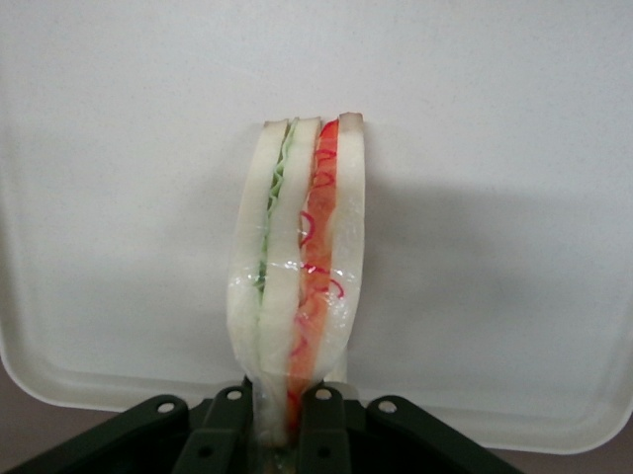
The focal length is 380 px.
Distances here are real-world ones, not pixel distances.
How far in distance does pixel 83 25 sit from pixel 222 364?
19.6 centimetres

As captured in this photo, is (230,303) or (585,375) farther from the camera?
(585,375)

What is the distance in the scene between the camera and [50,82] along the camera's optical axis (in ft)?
0.620

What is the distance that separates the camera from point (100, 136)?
0.645 feet

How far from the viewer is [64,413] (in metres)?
0.257

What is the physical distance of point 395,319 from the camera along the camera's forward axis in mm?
225

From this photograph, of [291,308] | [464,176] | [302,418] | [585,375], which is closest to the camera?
[302,418]

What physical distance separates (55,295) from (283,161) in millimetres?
167

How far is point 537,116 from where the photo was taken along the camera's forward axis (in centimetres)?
18.6

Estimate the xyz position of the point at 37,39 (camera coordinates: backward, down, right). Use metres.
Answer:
(-0.183, -0.097, -0.135)

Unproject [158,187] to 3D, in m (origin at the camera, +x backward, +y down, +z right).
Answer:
(-0.204, -0.029, -0.086)

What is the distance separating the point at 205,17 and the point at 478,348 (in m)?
0.231

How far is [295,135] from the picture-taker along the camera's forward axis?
0.589 ft

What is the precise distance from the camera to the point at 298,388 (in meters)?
0.133

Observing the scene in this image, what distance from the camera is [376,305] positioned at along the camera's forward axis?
222 mm

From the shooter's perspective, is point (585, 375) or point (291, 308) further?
point (585, 375)

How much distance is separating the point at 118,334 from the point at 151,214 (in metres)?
0.083

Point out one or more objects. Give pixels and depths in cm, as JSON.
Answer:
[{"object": "cream tray", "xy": [495, 197], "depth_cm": 20.0}, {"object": "sandwich", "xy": [298, 268], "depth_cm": 14.2}]
